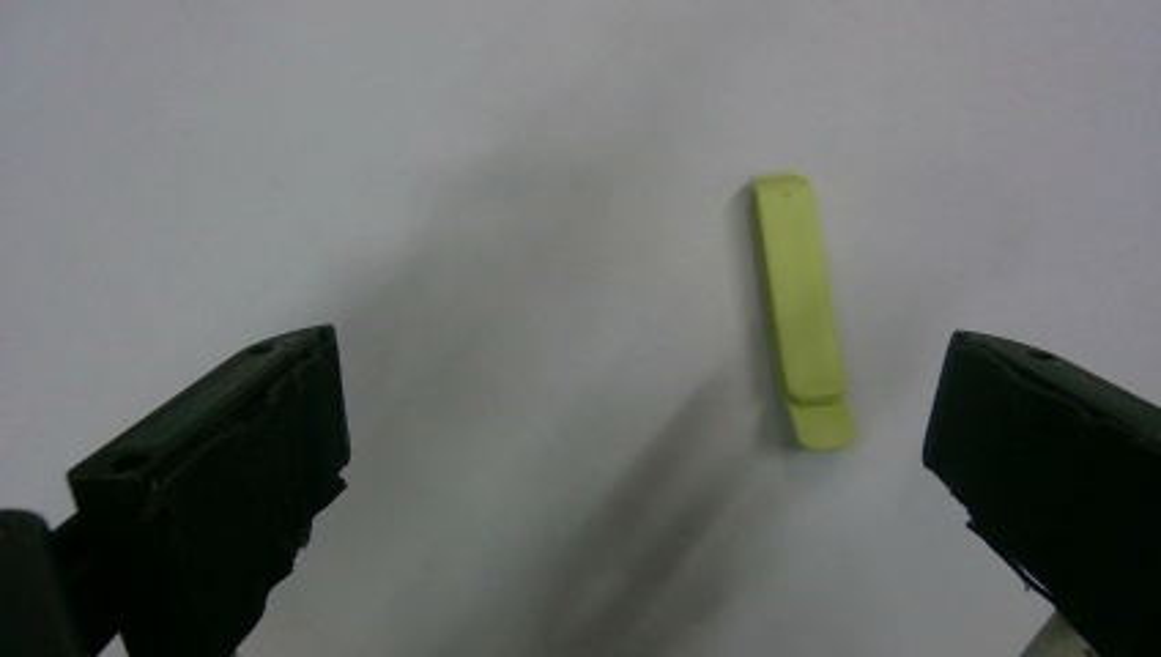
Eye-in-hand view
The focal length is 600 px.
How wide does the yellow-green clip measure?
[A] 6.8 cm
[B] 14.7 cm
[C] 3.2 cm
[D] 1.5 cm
D
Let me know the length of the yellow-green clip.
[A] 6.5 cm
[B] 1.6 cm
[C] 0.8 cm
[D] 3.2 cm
A
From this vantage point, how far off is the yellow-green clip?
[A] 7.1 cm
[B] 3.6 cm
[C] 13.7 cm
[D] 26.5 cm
C
